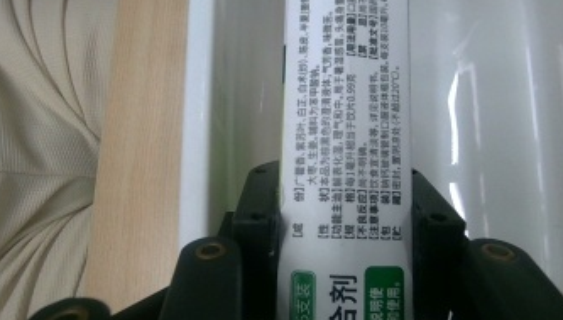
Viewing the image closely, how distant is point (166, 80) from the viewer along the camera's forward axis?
0.245 meters

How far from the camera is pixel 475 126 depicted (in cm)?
22.0

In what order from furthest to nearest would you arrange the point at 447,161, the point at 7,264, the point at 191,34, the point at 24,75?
the point at 24,75
the point at 7,264
the point at 447,161
the point at 191,34

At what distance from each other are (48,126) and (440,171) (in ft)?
0.963

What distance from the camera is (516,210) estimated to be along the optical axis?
0.209m

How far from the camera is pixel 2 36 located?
11.88 inches

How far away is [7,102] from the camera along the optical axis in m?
0.290

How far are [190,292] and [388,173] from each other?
4.6 cm

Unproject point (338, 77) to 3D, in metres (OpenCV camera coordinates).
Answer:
(0.013, -0.019, 0.083)

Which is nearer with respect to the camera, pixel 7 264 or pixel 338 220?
pixel 338 220

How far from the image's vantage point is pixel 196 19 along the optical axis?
106mm

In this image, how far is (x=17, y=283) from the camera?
27.3 cm

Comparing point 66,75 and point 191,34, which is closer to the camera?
point 191,34

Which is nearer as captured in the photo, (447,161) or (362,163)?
(362,163)

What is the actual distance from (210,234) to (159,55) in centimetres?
19.9

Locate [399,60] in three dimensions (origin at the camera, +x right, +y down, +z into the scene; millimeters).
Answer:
(27, -23, 84)

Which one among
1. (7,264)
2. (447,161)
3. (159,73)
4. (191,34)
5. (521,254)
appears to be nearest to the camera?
(521,254)

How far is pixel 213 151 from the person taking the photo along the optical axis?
0.100m

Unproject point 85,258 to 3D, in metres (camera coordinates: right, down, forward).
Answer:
(-0.150, 0.075, 0.283)

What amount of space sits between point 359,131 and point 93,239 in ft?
0.683

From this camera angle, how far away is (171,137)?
0.778 ft

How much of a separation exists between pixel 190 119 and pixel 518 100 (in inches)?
8.21

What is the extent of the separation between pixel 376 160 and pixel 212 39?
59 millimetres
